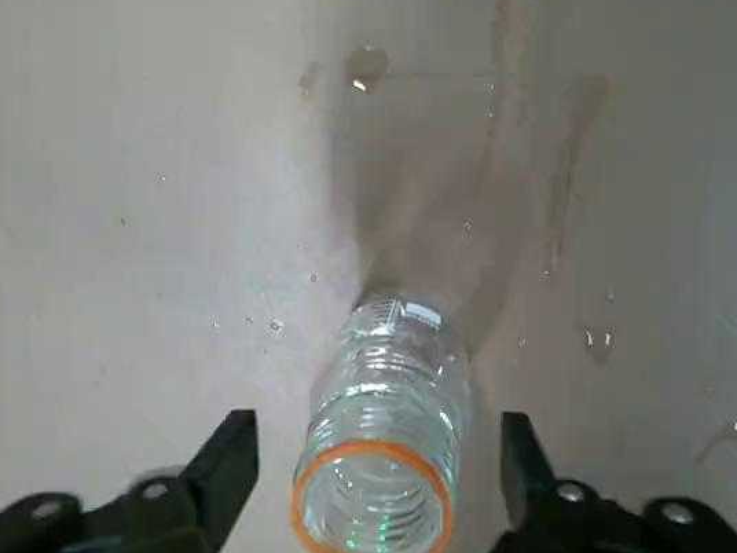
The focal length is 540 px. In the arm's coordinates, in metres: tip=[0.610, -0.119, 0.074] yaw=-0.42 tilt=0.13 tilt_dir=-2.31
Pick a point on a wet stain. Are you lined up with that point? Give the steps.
Wet stain: at (589, 91)
Where the gripper would land: (381, 429)
Error right in the image ≈ 0.071 m
Error up in the image ≈ 0.098 m
Image right, in the arm's axes = (cos(yaw), sin(yaw)) = (cos(-0.42), sin(-0.42)) = (0.913, -0.408)
Image up, in the arm's axes = (-sin(yaw), cos(yaw)) = (0.408, 0.913)
Move = error right × image right + error up × image up = 0.071 × (0.913, -0.408) + 0.098 × (0.408, 0.913) = (0.105, 0.061) m
Target = tip + move = (0.610, -0.119) + (0.105, 0.061) = (0.715, -0.058) m
Length of the move = √(0.105² + 0.061²) = 0.121 m
Lined up (within 0.02 m)? 0.121 ≥ 0.02, so no
